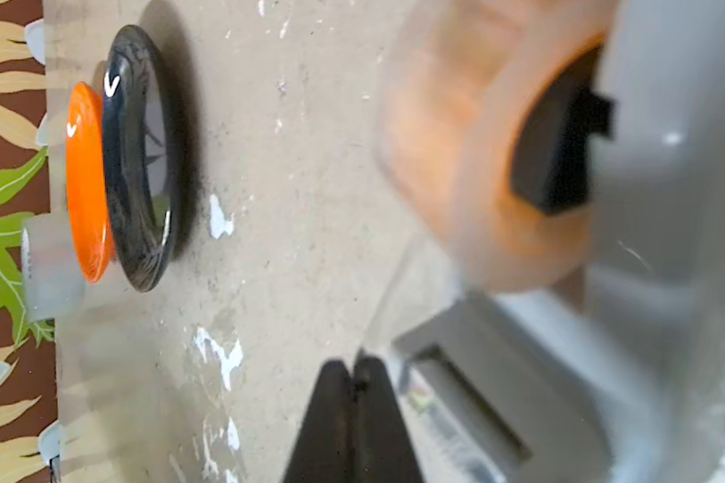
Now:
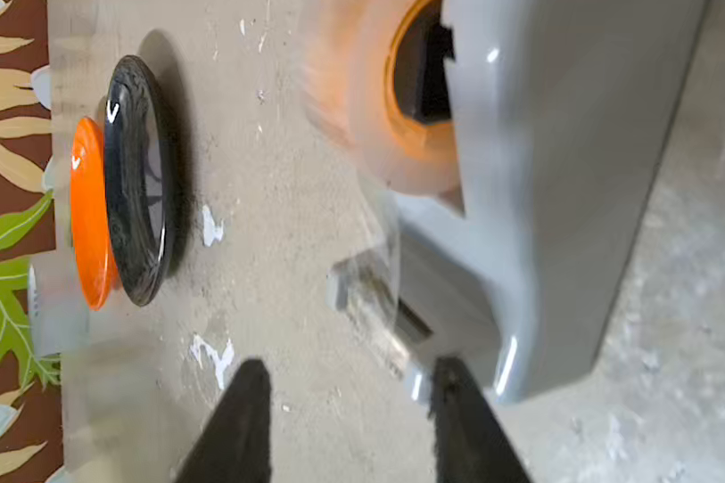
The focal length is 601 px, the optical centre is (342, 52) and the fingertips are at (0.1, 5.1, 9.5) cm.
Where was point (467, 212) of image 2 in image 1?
[586, 311]
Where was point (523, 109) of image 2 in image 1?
[699, 212]
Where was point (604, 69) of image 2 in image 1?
out of view
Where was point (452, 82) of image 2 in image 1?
[599, 164]
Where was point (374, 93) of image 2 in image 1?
[488, 172]
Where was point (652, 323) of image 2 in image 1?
out of view
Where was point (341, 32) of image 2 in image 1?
[448, 90]
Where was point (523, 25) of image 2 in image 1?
[720, 107]
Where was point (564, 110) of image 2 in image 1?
out of view
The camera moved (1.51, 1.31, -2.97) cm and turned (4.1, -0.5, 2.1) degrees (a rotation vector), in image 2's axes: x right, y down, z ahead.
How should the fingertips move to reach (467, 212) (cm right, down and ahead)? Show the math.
In image 1: (586, 311)
Lens distortion: small
Without the rotation = (586, 311) rotated by (-4.1, 0.5, -2.1) degrees = (611, 355)
Parallax in x = 611 - 467 = 144 px
Pixels from centre = 611 - 342 = 269 px
Depth = (focal length * move right - pixels from centre * move ahead) / parallax = (601 * 1.51 - 269 * (-2.97)) / 144 = (907.51 - (-798.93)) / 144 = 1706.44 / 144 = 11.9 cm
Right of the camera ~ 2.5 cm
Down from the camera ~ 2.9 cm
Offset = (right, down, depth) - fingertips = (2.5, 2.9, 11.9) - (0.1, 5.1, 9.5) = (2.4, -2.2, 2.4) cm
Between the fingers? no
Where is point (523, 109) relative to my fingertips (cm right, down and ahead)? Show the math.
In image 1: (699, 212)
Lens distortion: small
Without the rotation = (699, 212) rotated by (-4.1, 0.5, -2.1) degrees = (720, 246)
Parallax in x = 720 - 523 = 197 px
Pixels from centre = 720 - 342 = 378 px
Depth = (focal length * move right - pixels from centre * move ahead) / parallax = (601 * 1.51 - 378 * (-2.97)) / 197 = (907.51 - (-1122.66)) / 197 = 2030.17 / 197 = 10.3 cm
Right of the camera = (x - centre x) * depth / focal length = (523 - 342) * 10.3 / 601 = 3.1 cm
Down from the camera = (y - centre y) * depth / focal length = (109 - 52) * 10.3 / 601 = 1.0 cm
Offset = (right, down, depth) - fingertips = (3.1, 1.0, 10.3) - (0.1, 5.1, 9.5) = (3.0, -4.1, 0.8) cm
Between the fingers? no
